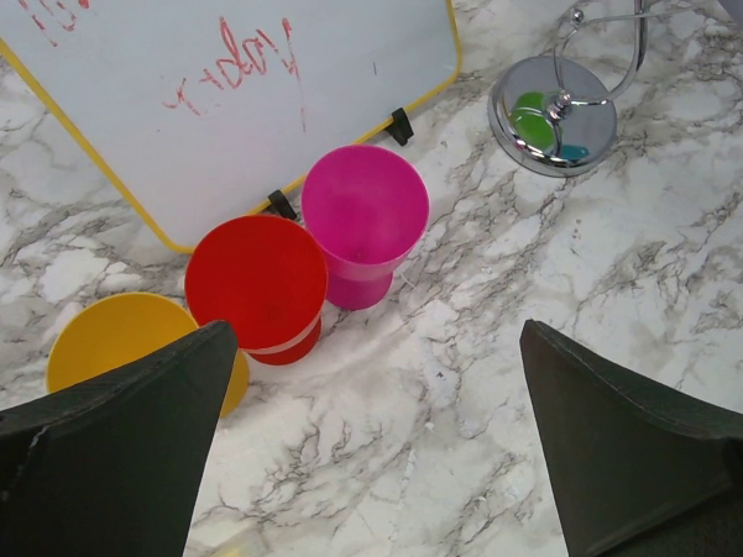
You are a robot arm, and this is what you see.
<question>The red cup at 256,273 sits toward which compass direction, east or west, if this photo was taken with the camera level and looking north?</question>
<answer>west</answer>
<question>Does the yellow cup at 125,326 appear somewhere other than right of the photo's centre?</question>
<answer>yes</answer>
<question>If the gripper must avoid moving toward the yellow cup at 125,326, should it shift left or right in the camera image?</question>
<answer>right</answer>
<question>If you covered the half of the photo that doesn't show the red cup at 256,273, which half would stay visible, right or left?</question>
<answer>left</answer>
